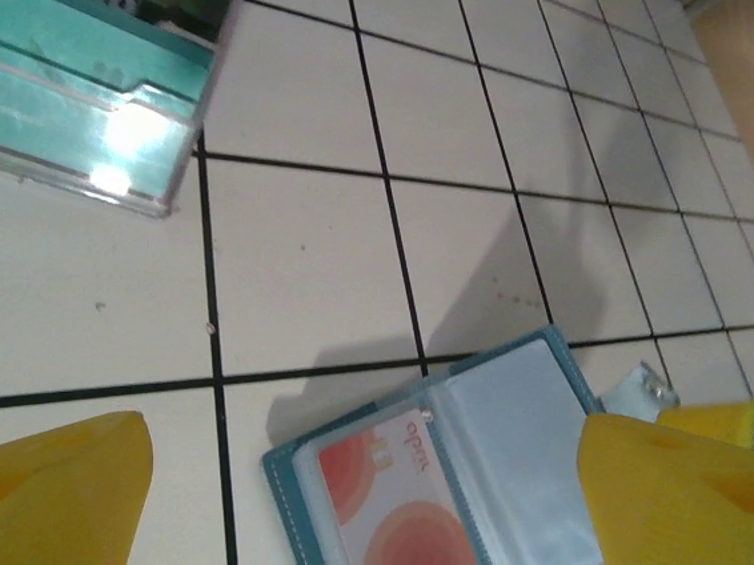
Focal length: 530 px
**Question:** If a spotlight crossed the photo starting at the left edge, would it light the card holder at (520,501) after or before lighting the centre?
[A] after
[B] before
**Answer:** [A]

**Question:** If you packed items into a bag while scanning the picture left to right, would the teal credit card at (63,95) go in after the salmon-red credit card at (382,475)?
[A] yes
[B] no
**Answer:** [B]

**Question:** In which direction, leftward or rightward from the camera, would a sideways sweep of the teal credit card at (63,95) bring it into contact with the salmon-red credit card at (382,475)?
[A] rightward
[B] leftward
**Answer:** [A]

